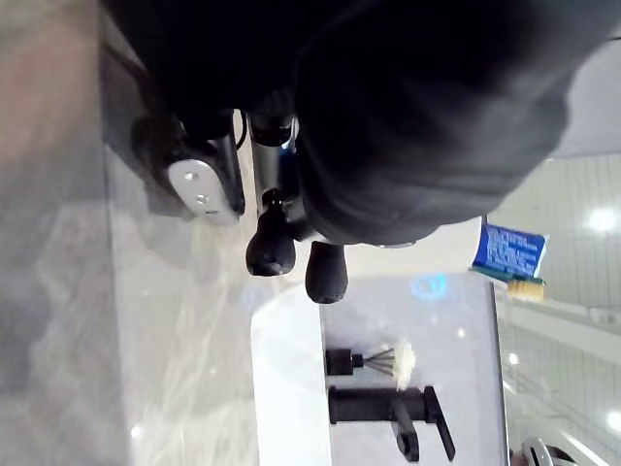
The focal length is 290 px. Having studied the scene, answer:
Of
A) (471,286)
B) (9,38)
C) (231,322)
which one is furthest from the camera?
(471,286)

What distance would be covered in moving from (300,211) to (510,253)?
17.9cm

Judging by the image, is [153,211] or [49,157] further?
[153,211]

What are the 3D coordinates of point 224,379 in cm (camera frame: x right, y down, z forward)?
(-3.8, 5.6, 12.3)

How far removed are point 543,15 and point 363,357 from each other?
0.533m

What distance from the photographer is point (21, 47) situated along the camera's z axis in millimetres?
61

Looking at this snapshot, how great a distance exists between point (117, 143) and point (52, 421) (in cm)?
6.2

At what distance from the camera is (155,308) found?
0.268ft

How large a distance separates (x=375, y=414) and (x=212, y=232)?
459 millimetres

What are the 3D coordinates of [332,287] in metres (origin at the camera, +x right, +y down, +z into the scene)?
(0.005, 0.015, 0.104)

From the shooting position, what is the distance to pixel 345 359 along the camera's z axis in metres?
0.482

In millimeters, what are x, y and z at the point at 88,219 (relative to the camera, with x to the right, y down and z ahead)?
(-50, -5, 65)

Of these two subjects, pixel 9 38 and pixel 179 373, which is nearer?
pixel 9 38

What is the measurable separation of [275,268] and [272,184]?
38mm

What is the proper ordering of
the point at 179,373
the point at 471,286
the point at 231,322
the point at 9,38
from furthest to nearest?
the point at 471,286
the point at 231,322
the point at 179,373
the point at 9,38

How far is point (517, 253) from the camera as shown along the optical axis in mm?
211

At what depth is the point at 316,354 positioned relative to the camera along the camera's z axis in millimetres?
417

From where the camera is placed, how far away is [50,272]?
0.210 ft

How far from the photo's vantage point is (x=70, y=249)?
0.213ft

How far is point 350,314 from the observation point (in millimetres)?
520

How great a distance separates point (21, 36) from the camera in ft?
0.199
